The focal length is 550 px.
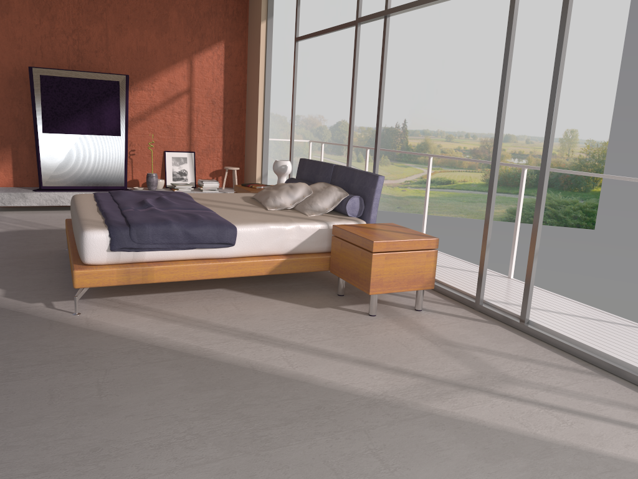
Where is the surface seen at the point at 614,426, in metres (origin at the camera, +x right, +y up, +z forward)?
(1.41, -0.89, 2.64)

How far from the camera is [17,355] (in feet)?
9.97

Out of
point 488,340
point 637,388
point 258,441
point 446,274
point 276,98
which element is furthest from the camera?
point 276,98

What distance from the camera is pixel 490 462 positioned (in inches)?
90.2

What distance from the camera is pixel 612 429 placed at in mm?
2607

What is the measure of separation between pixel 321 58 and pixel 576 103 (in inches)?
426

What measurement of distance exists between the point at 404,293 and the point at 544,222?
68.8ft

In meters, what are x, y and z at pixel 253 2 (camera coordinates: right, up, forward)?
(-0.98, 3.52, 8.21)

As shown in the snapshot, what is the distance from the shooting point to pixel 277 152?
2583cm

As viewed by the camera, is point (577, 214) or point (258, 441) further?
point (577, 214)

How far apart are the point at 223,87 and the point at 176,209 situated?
14.9ft

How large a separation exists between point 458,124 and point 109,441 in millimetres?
23146

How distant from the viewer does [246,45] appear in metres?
8.51

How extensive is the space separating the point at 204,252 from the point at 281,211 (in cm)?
99

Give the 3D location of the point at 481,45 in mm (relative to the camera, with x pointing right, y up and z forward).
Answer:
(6741, 8004, 22860)

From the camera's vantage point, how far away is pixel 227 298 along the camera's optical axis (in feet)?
13.8

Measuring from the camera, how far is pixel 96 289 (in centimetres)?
424

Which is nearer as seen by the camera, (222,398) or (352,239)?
(222,398)

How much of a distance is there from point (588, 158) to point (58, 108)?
21213 millimetres

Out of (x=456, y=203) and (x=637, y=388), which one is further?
(x=456, y=203)

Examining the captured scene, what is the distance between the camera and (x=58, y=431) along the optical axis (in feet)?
7.66

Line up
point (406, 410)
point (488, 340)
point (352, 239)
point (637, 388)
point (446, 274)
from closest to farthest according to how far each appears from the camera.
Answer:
point (406, 410) < point (637, 388) < point (488, 340) < point (352, 239) < point (446, 274)

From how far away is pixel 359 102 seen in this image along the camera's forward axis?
2450cm
